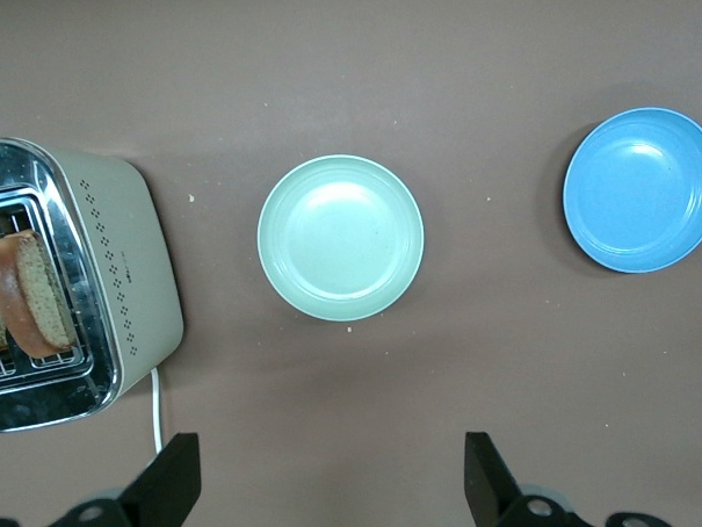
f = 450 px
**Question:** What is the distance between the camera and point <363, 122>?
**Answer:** Approx. 21 inches.

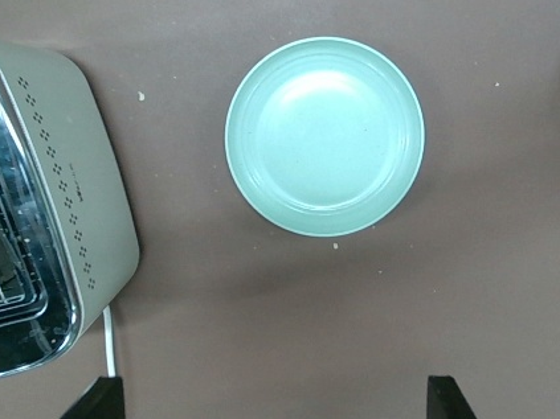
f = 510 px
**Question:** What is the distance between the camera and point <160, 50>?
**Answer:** Approx. 20 inches.

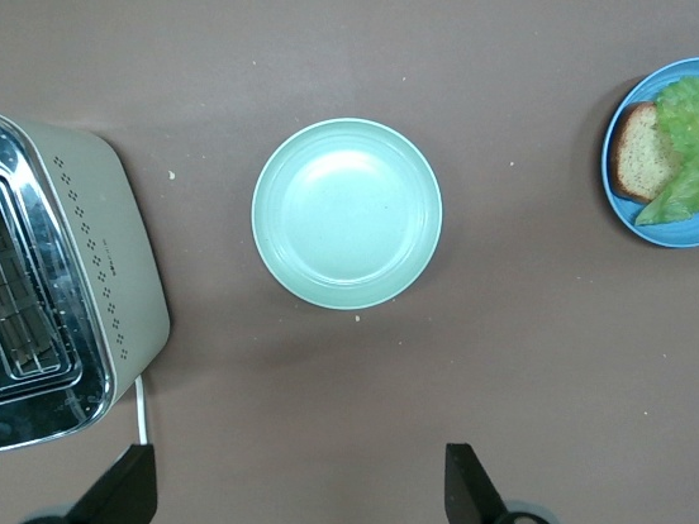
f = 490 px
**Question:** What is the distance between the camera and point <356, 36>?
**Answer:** Approx. 20 inches.

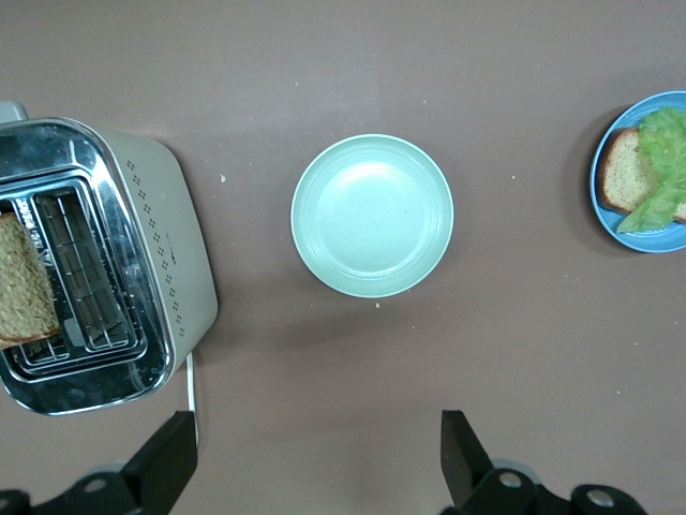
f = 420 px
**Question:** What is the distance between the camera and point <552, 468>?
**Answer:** Approx. 24 inches.

